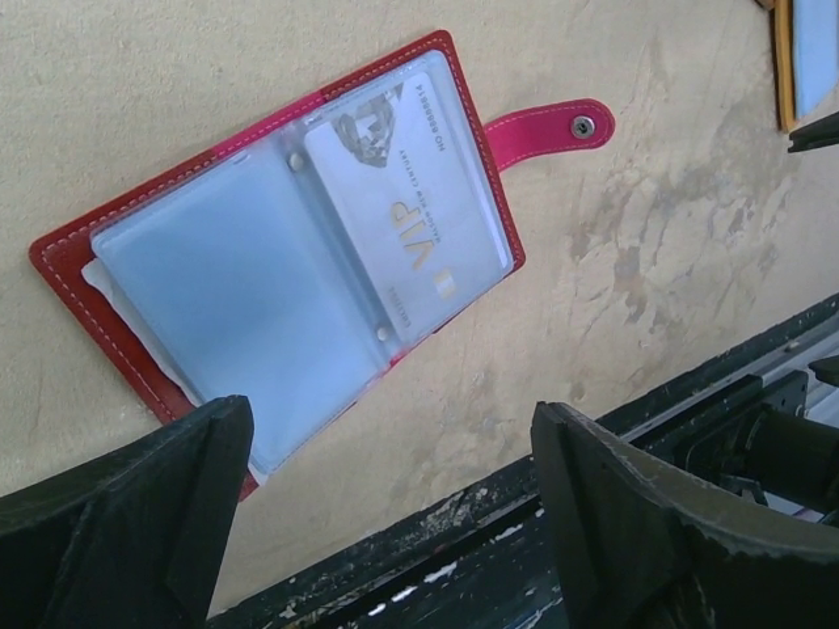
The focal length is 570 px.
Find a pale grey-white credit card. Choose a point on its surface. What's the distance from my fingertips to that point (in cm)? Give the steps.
Where the fingertips would meet: pixel (390, 411), depth ≈ 14.8 cm
Pale grey-white credit card: pixel (413, 206), depth ≈ 21.1 cm
Forward = object depth - fingertip depth = 21.1 - 14.8 = 6.3 cm
Right of the fingertips ≈ 0.5 cm
Down from the fingertips ≈ -6.6 cm
Straight-line distance = √(forward² + right² + down²) = √(6.3² + 0.5² + (-6.6)²) = 9.1 cm
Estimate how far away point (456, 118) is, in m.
0.214
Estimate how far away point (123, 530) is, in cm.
8.4
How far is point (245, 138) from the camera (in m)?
0.176
